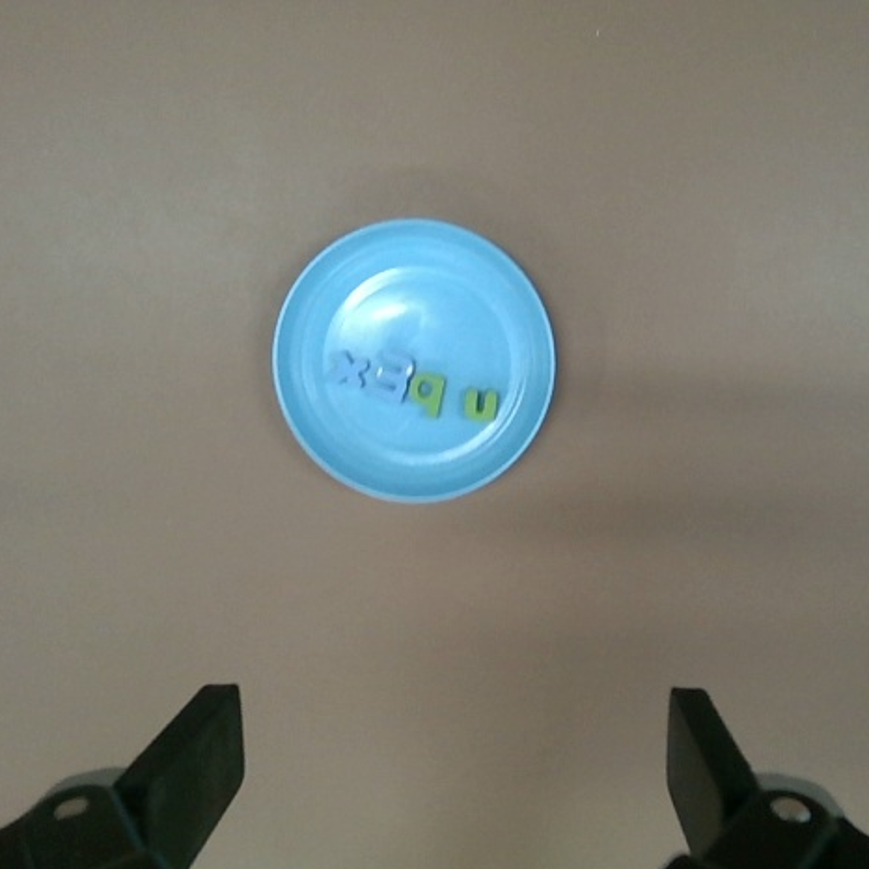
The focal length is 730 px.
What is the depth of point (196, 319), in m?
0.524
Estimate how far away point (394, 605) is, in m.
0.577
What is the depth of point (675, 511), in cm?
57.5
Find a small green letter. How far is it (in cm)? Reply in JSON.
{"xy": [426, 390], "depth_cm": 53.7}
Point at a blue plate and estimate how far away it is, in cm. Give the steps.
Position in the image: (413, 336)
Endpoints: (414, 220), (414, 500)
Apparent size = 500 − 220 = 280 px
True size ≈ 19.9 cm
Distance from the camera = focal length × true size ÷ apparent size = 730 × 19.9 ÷ 280 = 51.9 cm
